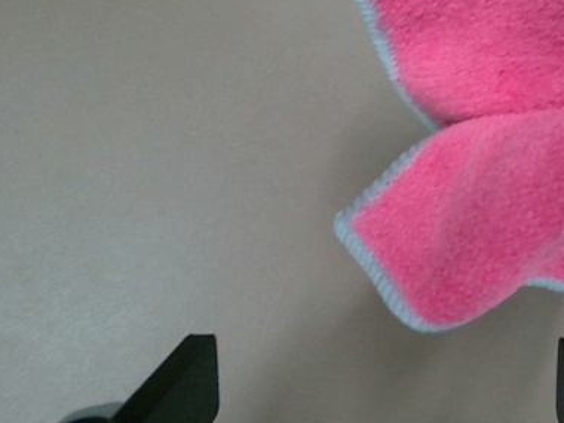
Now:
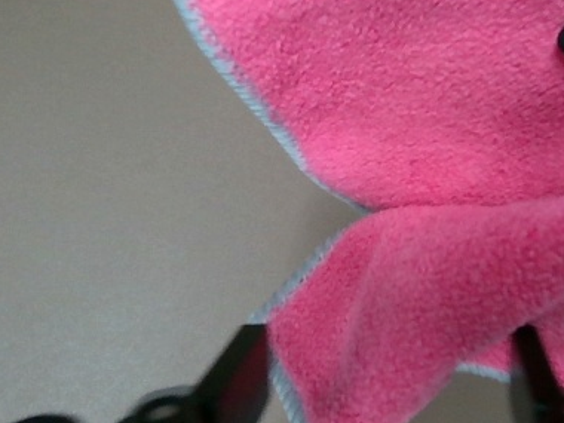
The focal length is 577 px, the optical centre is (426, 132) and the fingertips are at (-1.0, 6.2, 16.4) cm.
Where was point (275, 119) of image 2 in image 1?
[381, 26]
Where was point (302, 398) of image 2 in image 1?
[396, 280]
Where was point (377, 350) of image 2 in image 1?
[486, 226]
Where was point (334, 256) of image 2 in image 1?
[421, 161]
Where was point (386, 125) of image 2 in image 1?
[482, 36]
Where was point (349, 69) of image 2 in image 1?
out of view
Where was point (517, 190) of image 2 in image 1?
out of view
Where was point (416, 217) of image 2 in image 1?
[508, 120]
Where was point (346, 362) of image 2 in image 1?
[446, 245]
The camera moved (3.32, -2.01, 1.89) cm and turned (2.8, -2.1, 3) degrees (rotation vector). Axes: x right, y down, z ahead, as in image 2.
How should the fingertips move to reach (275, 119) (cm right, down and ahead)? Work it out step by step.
Match in image 1: (381, 26)
Lens distortion: small
With the camera's turn undone = (381, 26) rotated by (-2.8, 2.1, -3) degrees = (398, 57)
Parallax in x = 398 - 275 = 123 px
Pixels from centre = 398 - 426 = -28 px
Depth = (focal length * move right - pixels from centre * move ahead) / parallax = (577 * 3.32 - (-28) * 1.89) / 123 = (1915.64 - (-52.92)) / 123 = 1968.56 / 123 = 16.0 cm
Right of the camera = (x - centre x) * depth / focal length = (275 - 426) * 16.0 / 577 = -4.2 cm
Down from the camera = (y - centre y) * depth / focal length = (119 - 132) * 16.0 / 577 = -0.4 cm
Offset = (right, down, depth) - fingertips = (-4.2, -0.4, 16.0) - (-1.0, 6.2, 16.4) = (-3.2, -6.6, -0.4) cm
Between the fingers? no
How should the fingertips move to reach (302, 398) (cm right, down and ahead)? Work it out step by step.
Match in image 1: (396, 280)
Lens distortion: small
With the camera's turn undone = (396, 280) rotated by (-2.8, 2.1, -3) degrees = (426, 311)
Parallax in x = 426 - 302 = 124 px
Pixels from centre = 426 - 426 = 0 px
Depth = (focal length * move right - pixels from centre * move ahead) / parallax = (577 * 3.32 - 0 * 1.89) / 124 = (1915.64 - 0) / 124 = 1915.64 / 124 = 15.4 cm
Right of the camera = (x - centre x) * depth / focal length = (302 - 426) * 15.4 / 577 = -3.3 cm
Down from the camera = (y - centre y) * depth / focal length = (398 - 132) * 15.4 / 577 = 7.1 cm
Offset = (right, down, depth) - fingertips = (-3.3, 7.1, 15.4) - (-1.0, 6.2, 16.4) = (-2.3, 0.9, -1.0) cm
Between the fingers? maybe
